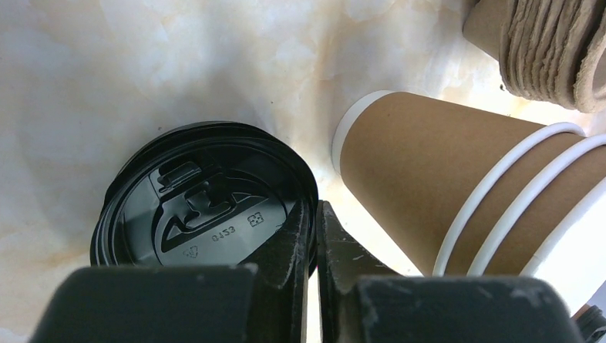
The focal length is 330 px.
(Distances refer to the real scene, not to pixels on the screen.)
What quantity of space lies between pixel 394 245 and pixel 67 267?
0.708 ft

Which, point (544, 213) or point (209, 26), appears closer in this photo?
point (544, 213)

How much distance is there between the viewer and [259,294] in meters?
0.037

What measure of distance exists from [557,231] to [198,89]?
0.438 feet

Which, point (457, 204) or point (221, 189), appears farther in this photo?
point (221, 189)

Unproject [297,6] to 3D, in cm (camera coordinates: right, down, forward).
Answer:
(-0.2, -7.1, 14.3)

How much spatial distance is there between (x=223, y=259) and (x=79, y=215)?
0.062 metres

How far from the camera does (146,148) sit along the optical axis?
0.136 metres

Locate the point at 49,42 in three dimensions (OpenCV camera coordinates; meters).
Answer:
(-0.083, -0.042, 0.110)

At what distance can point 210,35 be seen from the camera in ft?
0.432

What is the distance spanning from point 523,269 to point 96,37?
0.153m

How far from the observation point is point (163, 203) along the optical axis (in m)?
0.132

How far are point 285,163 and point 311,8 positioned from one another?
0.070 metres

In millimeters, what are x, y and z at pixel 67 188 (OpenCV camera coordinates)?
(-93, 7, 133)

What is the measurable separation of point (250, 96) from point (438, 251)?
10.1cm

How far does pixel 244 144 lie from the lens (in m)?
0.136

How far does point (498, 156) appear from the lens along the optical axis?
10.9 cm

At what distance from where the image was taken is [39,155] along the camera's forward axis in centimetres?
12.3

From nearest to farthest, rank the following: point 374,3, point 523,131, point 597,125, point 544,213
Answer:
point 544,213 < point 523,131 < point 374,3 < point 597,125

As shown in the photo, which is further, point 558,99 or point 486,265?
point 558,99

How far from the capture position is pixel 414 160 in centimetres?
13.3

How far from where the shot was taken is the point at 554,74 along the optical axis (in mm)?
141

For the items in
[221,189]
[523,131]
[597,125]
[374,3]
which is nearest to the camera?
[523,131]
